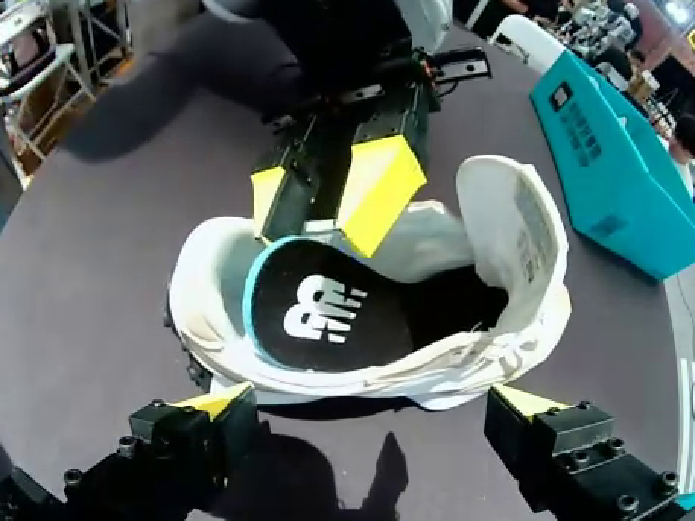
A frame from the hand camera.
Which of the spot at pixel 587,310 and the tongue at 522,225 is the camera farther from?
The spot at pixel 587,310 is farther.
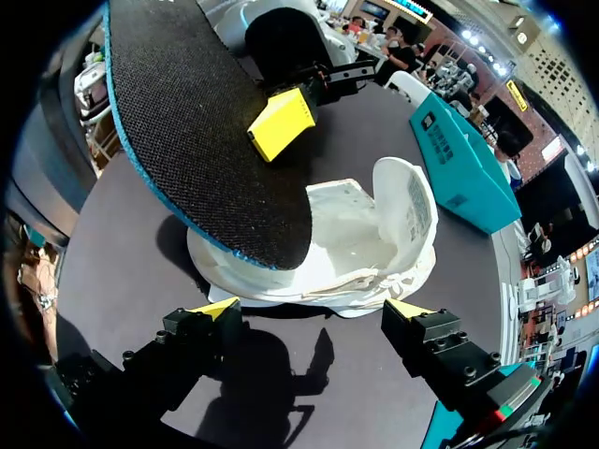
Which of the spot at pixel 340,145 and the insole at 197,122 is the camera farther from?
The spot at pixel 340,145 is farther.
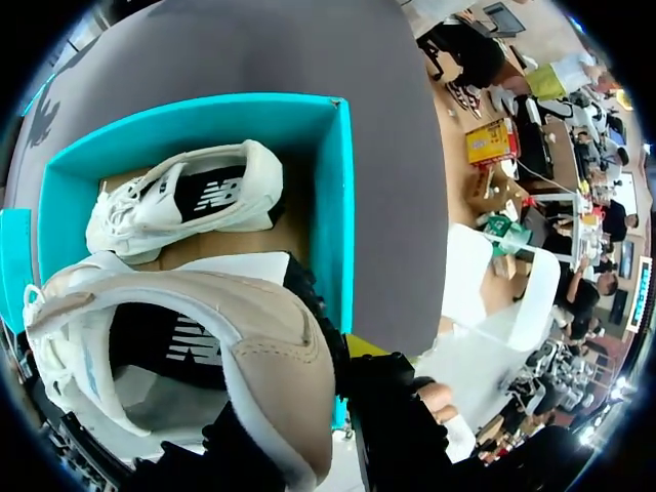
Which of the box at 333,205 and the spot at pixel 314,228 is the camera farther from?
The spot at pixel 314,228 is farther.
